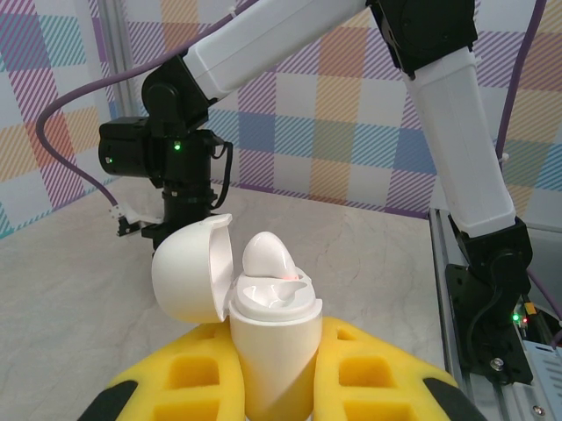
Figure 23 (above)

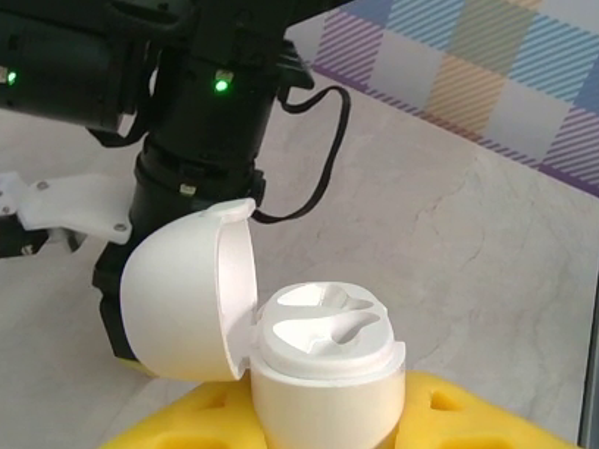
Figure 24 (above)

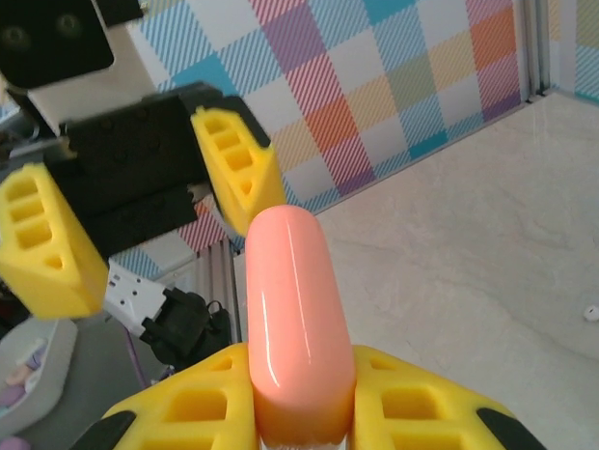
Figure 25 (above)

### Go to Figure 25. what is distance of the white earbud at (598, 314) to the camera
40.1 centimeters

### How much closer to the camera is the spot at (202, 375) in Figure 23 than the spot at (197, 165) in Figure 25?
12.5 centimeters

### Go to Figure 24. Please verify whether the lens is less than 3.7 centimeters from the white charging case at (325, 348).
no

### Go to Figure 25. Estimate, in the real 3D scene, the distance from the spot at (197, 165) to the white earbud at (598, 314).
44.3 centimeters

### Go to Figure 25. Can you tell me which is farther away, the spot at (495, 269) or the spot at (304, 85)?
the spot at (304, 85)

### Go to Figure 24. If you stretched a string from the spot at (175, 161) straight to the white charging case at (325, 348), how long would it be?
21.4 centimeters

